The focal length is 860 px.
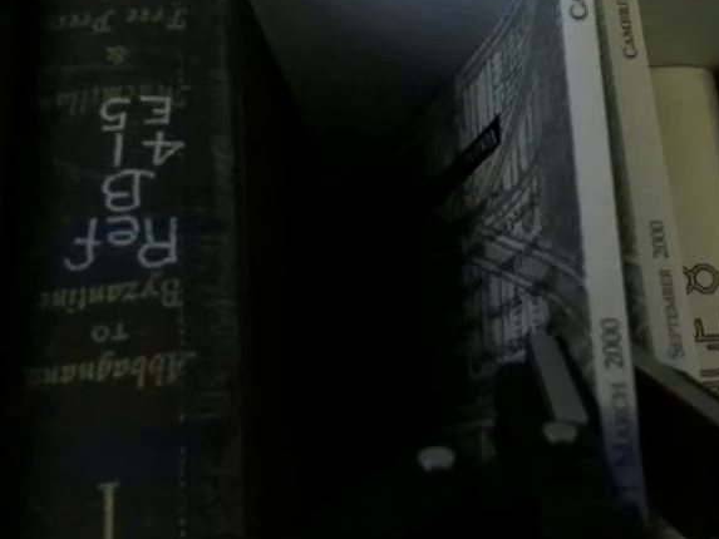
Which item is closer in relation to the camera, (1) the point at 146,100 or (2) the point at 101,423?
(2) the point at 101,423

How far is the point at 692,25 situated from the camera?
0.749 ft

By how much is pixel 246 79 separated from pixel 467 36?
6.5 centimetres

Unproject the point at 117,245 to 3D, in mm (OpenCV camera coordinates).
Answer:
(-45, -5, 167)

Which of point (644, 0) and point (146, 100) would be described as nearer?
point (146, 100)

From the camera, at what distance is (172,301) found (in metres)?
0.162

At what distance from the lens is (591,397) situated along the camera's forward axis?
137 mm

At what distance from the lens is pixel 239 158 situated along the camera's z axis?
0.179 meters

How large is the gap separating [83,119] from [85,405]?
58mm

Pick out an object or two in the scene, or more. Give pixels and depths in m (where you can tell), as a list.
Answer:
- similar thin Cambridge book [638,107]
- thin white book [594,158]: 0.146 m

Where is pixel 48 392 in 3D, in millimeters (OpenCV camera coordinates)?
(-56, 22, 159)

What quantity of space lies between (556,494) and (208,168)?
0.330 ft

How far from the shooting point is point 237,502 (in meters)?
0.151

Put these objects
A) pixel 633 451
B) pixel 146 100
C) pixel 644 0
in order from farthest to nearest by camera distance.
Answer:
pixel 644 0
pixel 146 100
pixel 633 451

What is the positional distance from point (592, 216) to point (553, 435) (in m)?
0.044

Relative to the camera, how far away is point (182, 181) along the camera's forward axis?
0.170 metres

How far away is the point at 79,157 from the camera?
174 mm

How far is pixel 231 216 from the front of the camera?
172 millimetres
